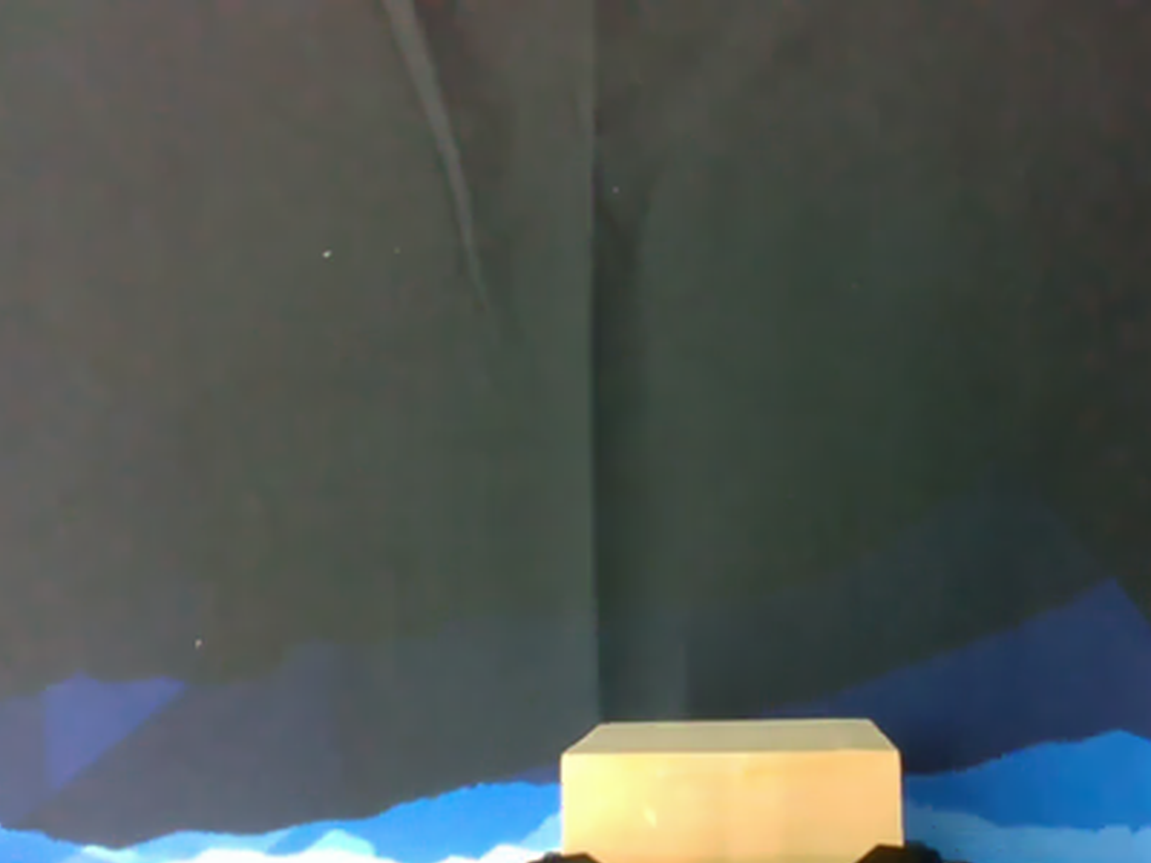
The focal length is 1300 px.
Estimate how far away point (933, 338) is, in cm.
31.9
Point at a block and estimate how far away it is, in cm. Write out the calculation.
Position in the image: (726, 809)
Endpoints: (562, 821), (899, 815)
Span in the image = sqrt((899 - 562)**2 + (821 - 815)**2) = 337 px
Real span ~ 4.2 cm
Distance from the camera = focal length * real span / span in the image = 1300 * 4.2 / 337 = 16.2 cm
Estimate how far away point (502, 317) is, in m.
0.32
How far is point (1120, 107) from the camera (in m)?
0.32
